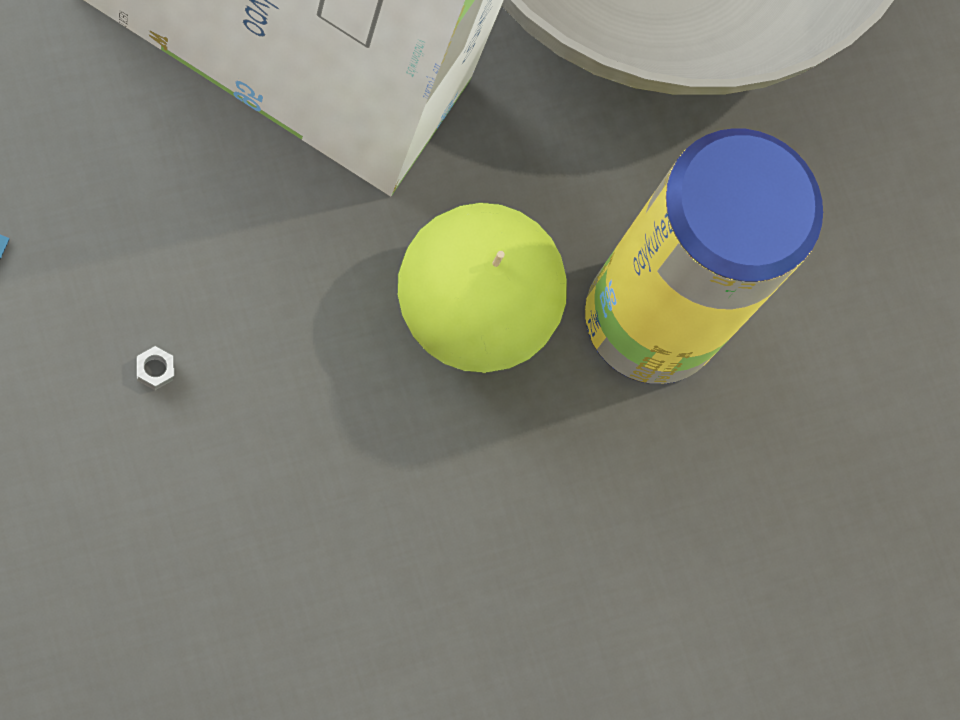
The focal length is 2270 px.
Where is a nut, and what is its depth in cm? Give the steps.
Pixel: (161, 357)
Edge pixels: (155, 347), (155, 389)
Size in pixels = 389 - 347 = 42 px
True size: about 1.5 cm
Depth = focal length * true size / size in pixels = 2270 * 1.5 / 42 = 81.1 cm
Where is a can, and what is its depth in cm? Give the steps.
Pixel: (703, 255)
Edge pixels: (642, 210), (760, 305)
Size in pixels = sqrt((760 - 642)^2 + (305 - 210)^2) = 151 px
True size: about 5.1 cm
Depth = focal length * true size / size in pixels = 2270 * 5.1 / 151 = 76.7 cm
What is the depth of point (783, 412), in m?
0.865
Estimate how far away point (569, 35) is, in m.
0.874
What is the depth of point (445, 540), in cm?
82.9
